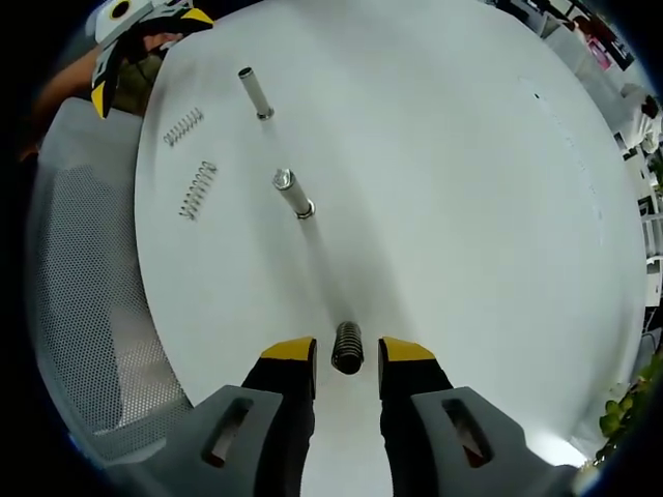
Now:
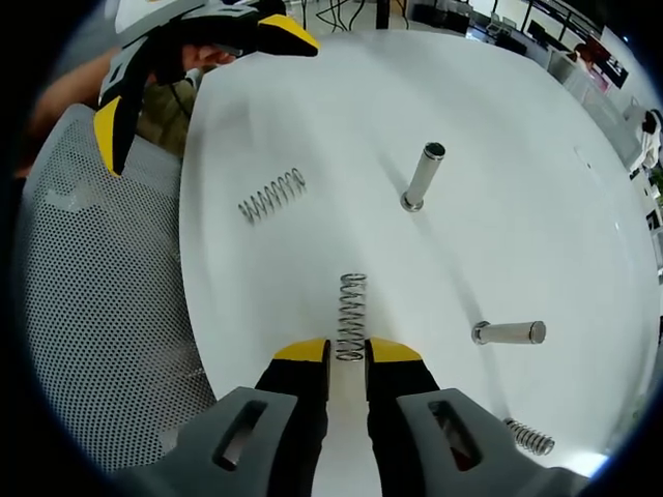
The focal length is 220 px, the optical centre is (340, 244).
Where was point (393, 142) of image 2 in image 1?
[270, 79]
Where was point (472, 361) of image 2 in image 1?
[294, 235]
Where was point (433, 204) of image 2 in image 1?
[282, 115]
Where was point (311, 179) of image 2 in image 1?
[208, 116]
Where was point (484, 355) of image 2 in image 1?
[307, 231]
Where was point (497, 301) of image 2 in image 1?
[327, 183]
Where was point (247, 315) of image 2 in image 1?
[160, 205]
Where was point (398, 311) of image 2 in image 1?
[236, 189]
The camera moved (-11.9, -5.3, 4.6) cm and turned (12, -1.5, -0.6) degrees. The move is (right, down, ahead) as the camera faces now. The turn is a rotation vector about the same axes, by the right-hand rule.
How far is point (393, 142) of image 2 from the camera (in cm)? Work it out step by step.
In image 1: (270, 79)
Lens distortion: too large to triangulate
Estimated depth ≈ 17.6 cm
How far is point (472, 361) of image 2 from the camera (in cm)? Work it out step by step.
In image 1: (294, 235)
Lens distortion: too large to triangulate
Estimated depth ≈ 11.2 cm
